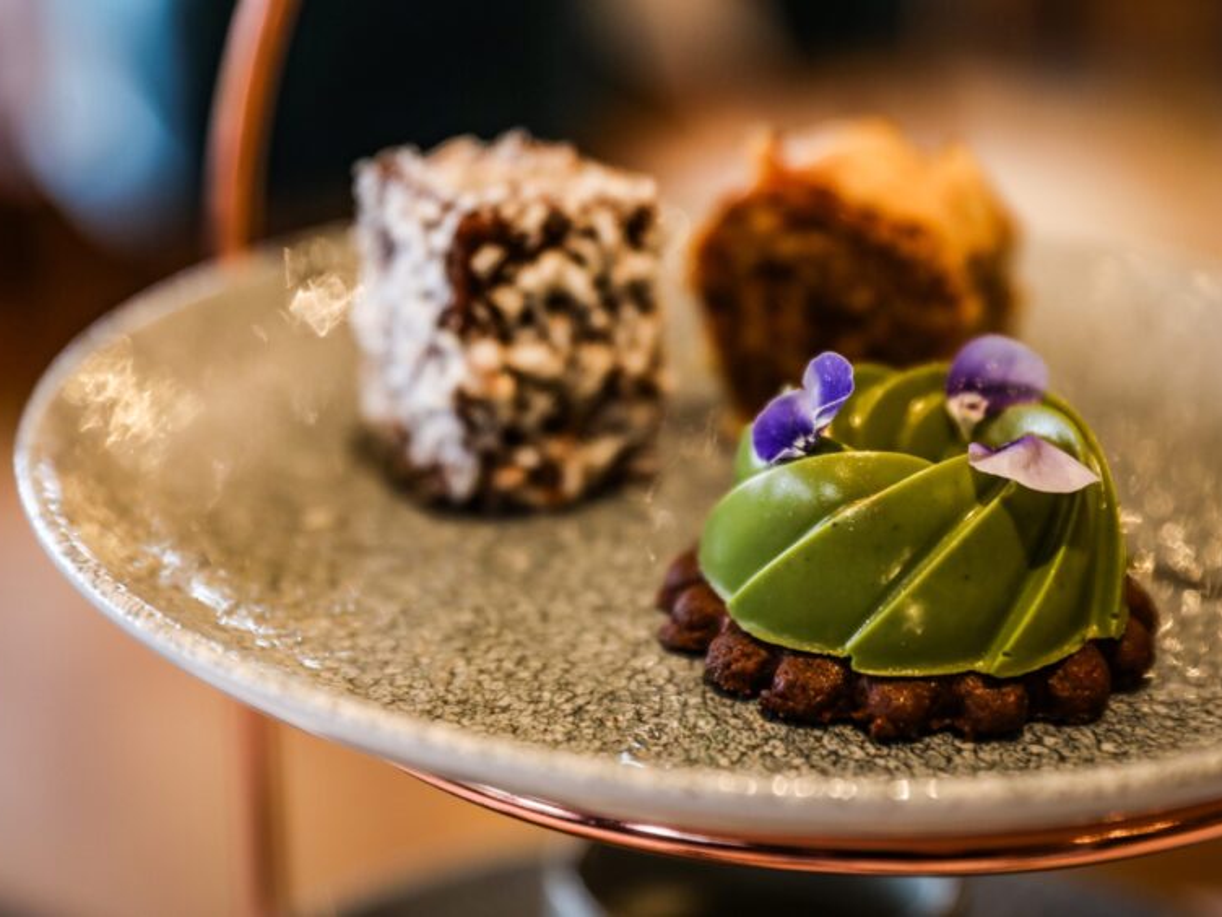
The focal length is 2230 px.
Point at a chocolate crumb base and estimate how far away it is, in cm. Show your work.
Location: (896, 696)
Opposite edges: (662, 643), (1135, 686)
Size in the image = sqrt((1135 - 662)**2 + (686 - 643)**2) = 475 px
Physical size ~ 5.1 cm
Distance = focal length * physical size / size in the image = 2230 * 5.1 / 475 = 23.9 cm
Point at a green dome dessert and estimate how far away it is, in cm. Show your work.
Location: (922, 527)
Opposite edges: (707, 521), (1120, 534)
Size in the image = sqrt((1120 - 707)**2 + (534 - 521)**2) = 413 px
Physical size ~ 4.4 cm
Distance = focal length * physical size / size in the image = 2230 * 4.4 / 413 = 23.8 cm
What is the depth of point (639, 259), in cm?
29.9
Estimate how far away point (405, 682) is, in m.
0.25
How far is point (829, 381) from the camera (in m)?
0.25
